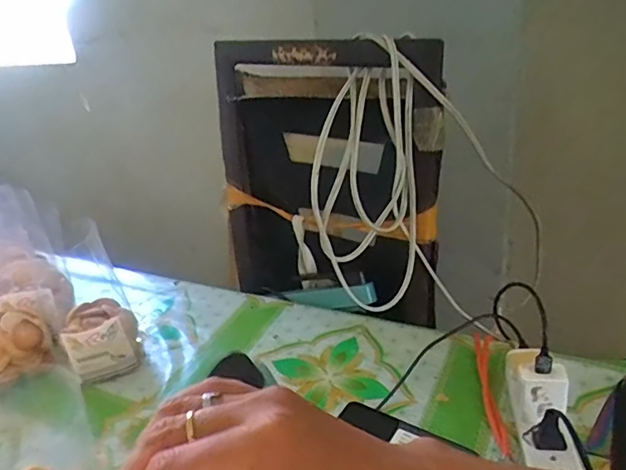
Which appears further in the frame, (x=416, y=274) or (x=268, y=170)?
(x=268, y=170)

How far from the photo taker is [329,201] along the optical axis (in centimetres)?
56.3

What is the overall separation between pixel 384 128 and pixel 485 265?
1.379 feet

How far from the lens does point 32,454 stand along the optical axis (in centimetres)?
53.7

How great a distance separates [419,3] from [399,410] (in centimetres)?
45.3

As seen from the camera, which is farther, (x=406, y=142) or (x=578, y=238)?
(x=578, y=238)

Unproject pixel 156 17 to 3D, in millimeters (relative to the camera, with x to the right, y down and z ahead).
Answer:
(-346, -481, 1155)

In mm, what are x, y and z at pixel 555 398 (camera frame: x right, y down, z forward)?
(214, 144, 459)

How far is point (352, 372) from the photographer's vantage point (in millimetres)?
597

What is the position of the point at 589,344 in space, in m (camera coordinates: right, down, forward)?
(0.601, 0.238, 1.133)

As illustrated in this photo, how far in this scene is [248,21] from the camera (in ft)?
3.222

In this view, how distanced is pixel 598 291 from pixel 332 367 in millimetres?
671

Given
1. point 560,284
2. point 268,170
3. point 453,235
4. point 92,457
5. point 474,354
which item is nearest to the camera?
point 92,457

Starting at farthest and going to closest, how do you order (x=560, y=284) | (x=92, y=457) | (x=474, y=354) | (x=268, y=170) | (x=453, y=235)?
(x=560, y=284)
(x=453, y=235)
(x=268, y=170)
(x=474, y=354)
(x=92, y=457)

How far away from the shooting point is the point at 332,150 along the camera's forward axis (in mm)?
666

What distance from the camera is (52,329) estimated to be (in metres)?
0.685

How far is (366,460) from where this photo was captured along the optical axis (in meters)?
0.221

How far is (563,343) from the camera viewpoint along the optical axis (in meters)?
1.158

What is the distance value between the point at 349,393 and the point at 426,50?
0.370 m

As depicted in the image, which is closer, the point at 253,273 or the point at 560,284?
the point at 253,273

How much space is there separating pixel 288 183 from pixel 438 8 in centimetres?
30.5

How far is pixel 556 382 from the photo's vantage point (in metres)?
0.456

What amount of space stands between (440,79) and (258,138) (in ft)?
0.913
